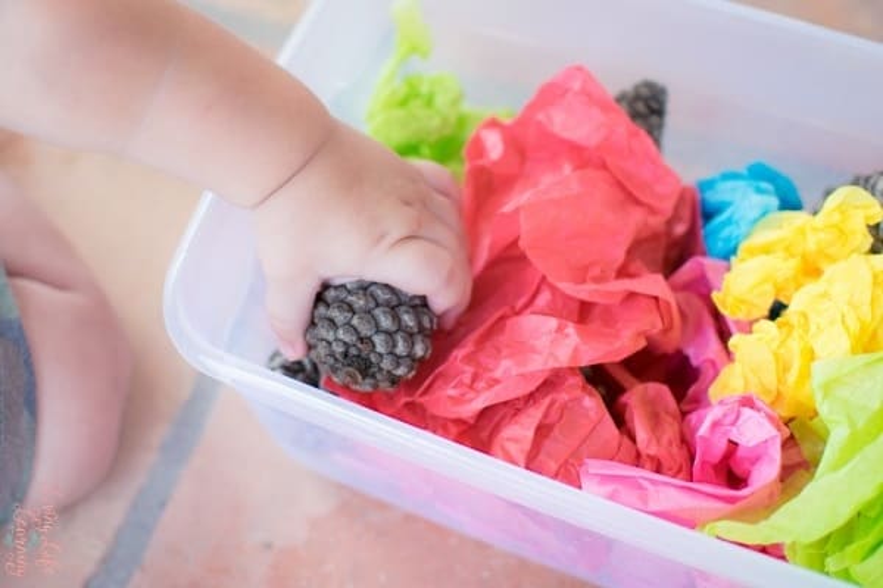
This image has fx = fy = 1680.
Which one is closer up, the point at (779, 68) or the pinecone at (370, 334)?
the pinecone at (370, 334)
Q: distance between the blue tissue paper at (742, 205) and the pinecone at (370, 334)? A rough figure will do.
15 centimetres
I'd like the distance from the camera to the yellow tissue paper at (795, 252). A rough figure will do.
54 centimetres
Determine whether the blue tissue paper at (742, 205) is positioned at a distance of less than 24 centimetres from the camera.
nope
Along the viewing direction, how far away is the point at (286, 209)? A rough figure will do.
50 centimetres
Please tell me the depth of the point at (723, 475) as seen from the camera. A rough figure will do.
52 centimetres
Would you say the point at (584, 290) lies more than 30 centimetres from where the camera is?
yep
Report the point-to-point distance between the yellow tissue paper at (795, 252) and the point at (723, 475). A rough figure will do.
8 centimetres
